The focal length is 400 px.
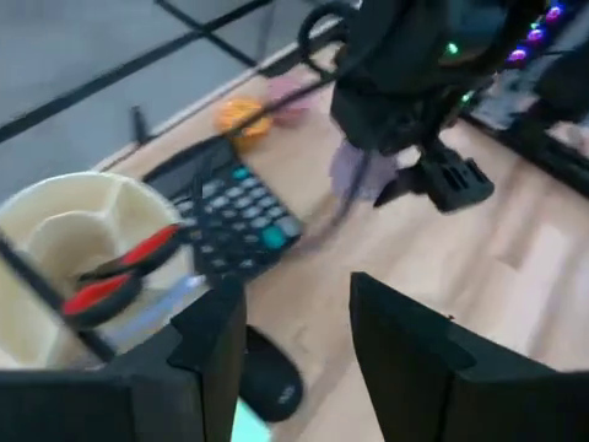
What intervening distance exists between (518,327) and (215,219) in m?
0.411

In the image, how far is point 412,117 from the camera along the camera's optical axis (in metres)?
0.315

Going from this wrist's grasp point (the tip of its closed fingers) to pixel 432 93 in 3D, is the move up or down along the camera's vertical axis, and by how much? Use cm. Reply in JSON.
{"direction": "up", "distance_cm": 11.4}

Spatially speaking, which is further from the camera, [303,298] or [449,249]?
[449,249]

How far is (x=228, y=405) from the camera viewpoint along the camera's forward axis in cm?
8.0

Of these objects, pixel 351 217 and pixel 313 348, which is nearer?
pixel 313 348

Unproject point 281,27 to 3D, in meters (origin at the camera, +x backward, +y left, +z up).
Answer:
(-2.338, 0.080, 1.137)

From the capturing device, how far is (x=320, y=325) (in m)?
0.457

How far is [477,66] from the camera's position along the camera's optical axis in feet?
0.865

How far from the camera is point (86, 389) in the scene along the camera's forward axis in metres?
0.033

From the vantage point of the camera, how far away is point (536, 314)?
546 mm

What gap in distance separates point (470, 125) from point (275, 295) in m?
0.513

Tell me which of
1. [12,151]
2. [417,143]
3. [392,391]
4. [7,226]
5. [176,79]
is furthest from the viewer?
[176,79]

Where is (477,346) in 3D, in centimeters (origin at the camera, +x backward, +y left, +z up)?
(-6.8, -3.0, -2.1)

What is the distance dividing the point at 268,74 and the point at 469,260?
0.431 meters

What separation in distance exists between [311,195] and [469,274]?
0.246m

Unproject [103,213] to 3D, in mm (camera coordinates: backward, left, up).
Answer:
(-307, 153, 6)

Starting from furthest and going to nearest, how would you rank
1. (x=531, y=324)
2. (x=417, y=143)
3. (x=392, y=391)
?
1. (x=531, y=324)
2. (x=417, y=143)
3. (x=392, y=391)

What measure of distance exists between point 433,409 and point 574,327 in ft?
1.989

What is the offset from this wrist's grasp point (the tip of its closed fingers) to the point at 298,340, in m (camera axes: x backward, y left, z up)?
(-0.330, -0.002, -0.112)

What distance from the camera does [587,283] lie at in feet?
1.972

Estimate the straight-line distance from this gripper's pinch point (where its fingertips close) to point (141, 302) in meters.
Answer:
0.206

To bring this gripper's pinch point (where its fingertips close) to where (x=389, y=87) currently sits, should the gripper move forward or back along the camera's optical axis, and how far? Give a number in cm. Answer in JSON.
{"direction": "forward", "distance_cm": 14.7}

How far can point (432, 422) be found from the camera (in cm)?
6.6

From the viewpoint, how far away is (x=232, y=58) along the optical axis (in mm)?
2074

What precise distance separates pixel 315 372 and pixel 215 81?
1.785 m

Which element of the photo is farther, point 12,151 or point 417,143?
point 12,151
